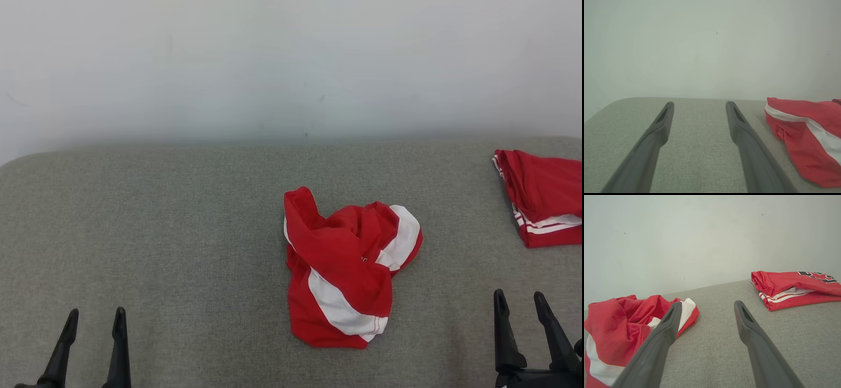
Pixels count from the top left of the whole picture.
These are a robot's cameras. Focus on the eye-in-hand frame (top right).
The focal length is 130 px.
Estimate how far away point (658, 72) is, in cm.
62.1
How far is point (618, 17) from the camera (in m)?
0.53
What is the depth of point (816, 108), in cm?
23.4
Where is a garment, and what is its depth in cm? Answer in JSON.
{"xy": [816, 137], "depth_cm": 22.6}
